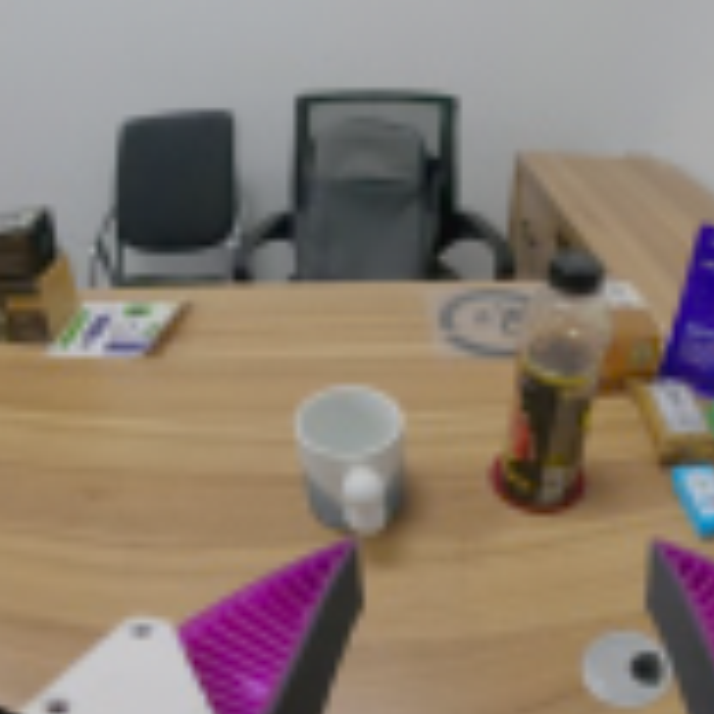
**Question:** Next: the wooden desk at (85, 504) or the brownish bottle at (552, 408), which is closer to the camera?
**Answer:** brownish bottle

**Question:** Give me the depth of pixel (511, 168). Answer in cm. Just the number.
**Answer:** 177

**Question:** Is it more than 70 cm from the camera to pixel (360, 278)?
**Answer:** Yes.

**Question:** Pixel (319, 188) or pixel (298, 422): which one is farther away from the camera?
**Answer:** pixel (319, 188)

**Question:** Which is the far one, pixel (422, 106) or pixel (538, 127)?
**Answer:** pixel (538, 127)

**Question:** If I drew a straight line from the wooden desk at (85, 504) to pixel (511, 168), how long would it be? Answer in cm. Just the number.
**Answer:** 162

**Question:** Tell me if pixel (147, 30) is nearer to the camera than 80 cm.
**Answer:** No.

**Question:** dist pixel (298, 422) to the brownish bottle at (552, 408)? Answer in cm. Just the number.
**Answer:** 21

